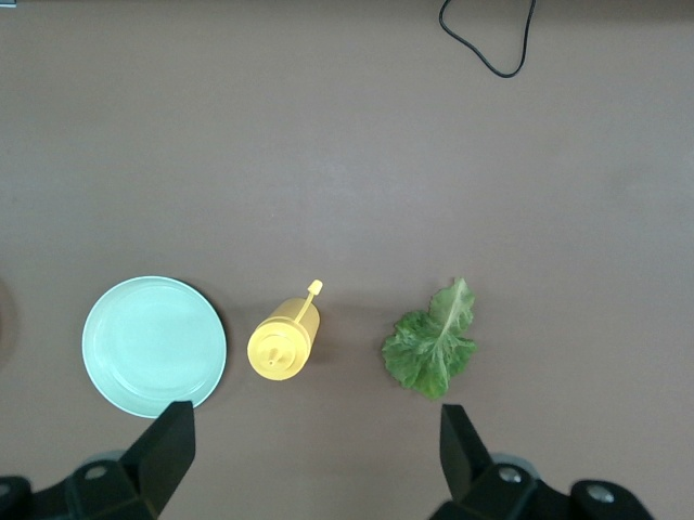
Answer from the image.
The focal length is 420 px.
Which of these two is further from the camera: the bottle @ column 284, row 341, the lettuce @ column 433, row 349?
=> The lettuce.
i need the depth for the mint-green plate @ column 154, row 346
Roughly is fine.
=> 59 cm.
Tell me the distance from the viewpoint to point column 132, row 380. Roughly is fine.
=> 59 cm.
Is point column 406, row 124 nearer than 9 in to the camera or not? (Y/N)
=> N.
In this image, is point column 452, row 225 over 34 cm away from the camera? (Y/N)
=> Y.
